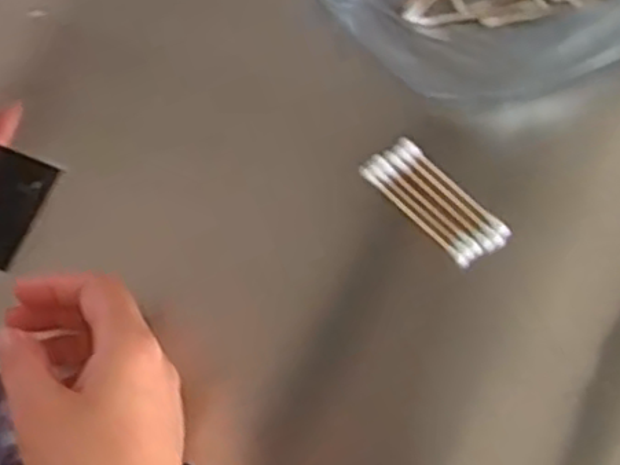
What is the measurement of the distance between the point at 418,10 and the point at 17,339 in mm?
267

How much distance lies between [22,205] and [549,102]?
296 mm

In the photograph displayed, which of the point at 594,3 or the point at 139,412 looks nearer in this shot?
the point at 139,412

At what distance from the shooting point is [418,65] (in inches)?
17.54

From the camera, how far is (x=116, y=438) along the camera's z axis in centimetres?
31.5

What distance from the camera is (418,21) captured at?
45.1 centimetres

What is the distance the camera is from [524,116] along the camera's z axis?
0.47 m

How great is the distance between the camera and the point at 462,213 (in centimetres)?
42.7

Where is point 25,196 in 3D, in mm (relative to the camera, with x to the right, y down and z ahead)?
(-151, -20, 445)

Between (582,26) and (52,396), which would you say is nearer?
(52,396)

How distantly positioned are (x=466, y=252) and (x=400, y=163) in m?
0.06

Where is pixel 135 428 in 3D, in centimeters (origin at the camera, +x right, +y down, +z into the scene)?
(-6.6, 7.4, 31.9)

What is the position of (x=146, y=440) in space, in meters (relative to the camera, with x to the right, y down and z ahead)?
(-0.062, 0.079, 0.319)

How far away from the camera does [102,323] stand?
0.34 meters

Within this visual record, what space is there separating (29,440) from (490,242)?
0.767ft

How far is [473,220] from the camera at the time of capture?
424mm

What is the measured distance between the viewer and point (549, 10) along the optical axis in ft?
1.48

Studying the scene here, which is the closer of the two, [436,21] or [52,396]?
[52,396]

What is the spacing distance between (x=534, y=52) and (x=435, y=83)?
0.183 ft

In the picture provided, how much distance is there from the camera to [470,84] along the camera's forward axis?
1.426ft

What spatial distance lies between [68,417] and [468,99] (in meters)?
0.25
